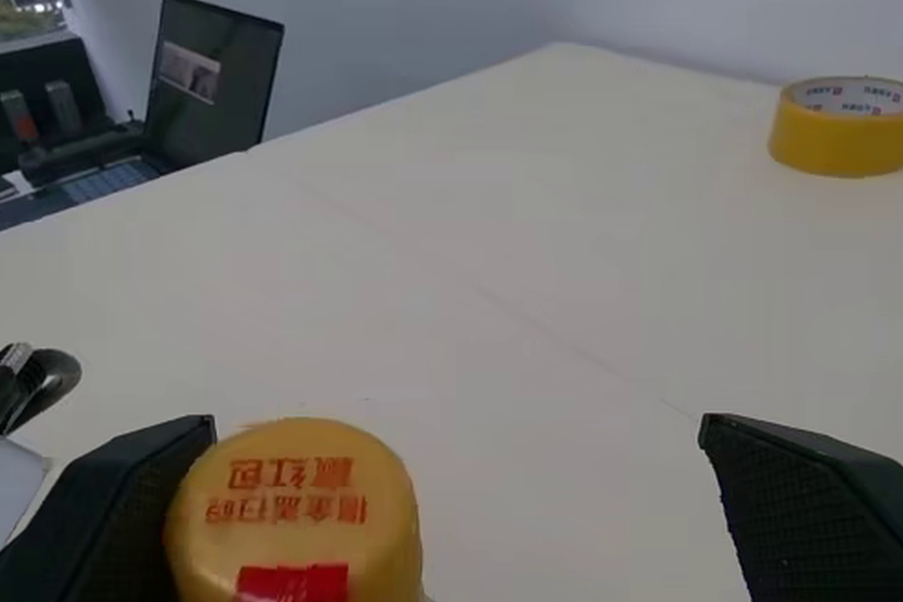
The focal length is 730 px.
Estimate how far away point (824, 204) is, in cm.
44.6
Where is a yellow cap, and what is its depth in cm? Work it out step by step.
Position in the image: (294, 551)
Endpoints: (182, 596), (419, 544)
Apparent size = √((419 - 182)² + (596 - 544)²) = 243 px
Actual size ≈ 2.6 cm
Distance from the camera = focal length × actual size / apparent size = 730 × 2.6 / 243 = 7.8 cm
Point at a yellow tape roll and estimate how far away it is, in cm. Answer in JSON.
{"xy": [837, 125], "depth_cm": 45.9}
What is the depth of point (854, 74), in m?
0.570
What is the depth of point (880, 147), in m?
0.460
